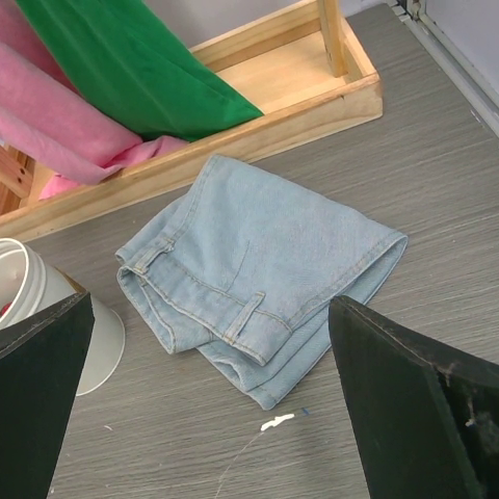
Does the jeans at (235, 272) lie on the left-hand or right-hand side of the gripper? Right.
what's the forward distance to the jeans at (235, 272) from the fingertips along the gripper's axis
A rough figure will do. Around 0.18 meters.
